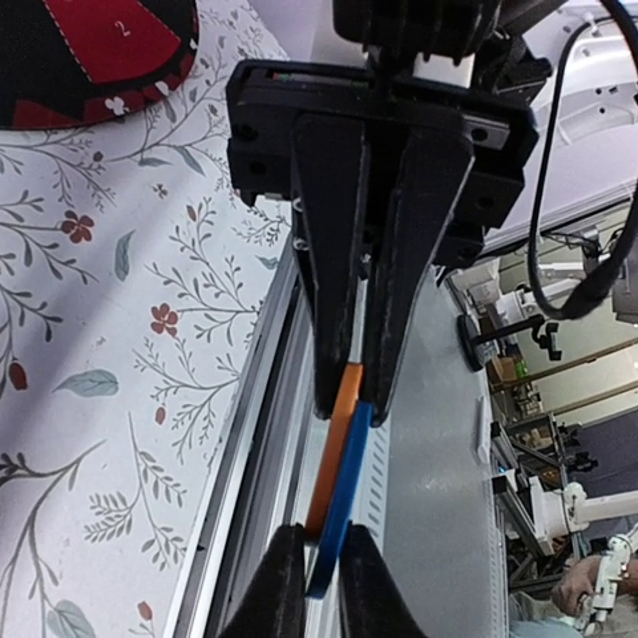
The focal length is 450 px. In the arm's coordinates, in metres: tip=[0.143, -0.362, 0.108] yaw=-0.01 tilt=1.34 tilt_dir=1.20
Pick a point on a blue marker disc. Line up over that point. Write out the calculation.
Blue marker disc: at (335, 525)
Where the gripper would land: (91, 550)
Offset right in the image ~ -0.010 m, ignoring height (the point only appears right of the landing spot because of the viewpoint)
Offset up in the image ~ 0.001 m
Image right, in the arm's axes = (cos(yaw), sin(yaw)) = (cos(-0.01), sin(-0.01)) = (1.000, -0.010)
Image up, in the arm's axes = (-sin(yaw), cos(yaw)) = (0.010, 1.000)
Move = offset right * image right + offset up * image up = -0.010 * (1.000, -0.010) + 0.001 * (0.010, 1.000) = (-0.010, 0.001) m
New position = tip + move = (0.143, -0.362) + (-0.010, 0.001) = (0.133, -0.361) m
Length of the move = sqrt((-0.010)**2 + 0.001**2) = 0.010 m
Lined up already (within 0.02 m)? 0.010 < 0.02, so yes
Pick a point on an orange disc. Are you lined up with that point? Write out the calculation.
Orange disc: at (350, 384)
Where the gripper would land: (91, 550)
Offset right in the image ~ -0.009 m, ignoring height (the point only appears right of the landing spot because of the viewpoint)
Offset up in the image ~ 0.033 m
Image right, in the arm's axes = (cos(yaw), sin(yaw)) = (cos(-0.01), sin(-0.01)) = (1.000, -0.010)
Image up, in the arm's axes = (-sin(yaw), cos(yaw)) = (0.010, 1.000)
Move = offset right * image right + offset up * image up = -0.009 * (1.000, -0.010) + 0.033 * (0.010, 1.000) = (-0.009, 0.033) m
New position = tip + move = (0.143, -0.362) + (-0.009, 0.033) = (0.134, -0.329) m
Length of the move = sqrt((-0.009)**2 + 0.033**2) = 0.034 m
Lined up (within 0.02 m)? 0.034 >= 0.02, so no
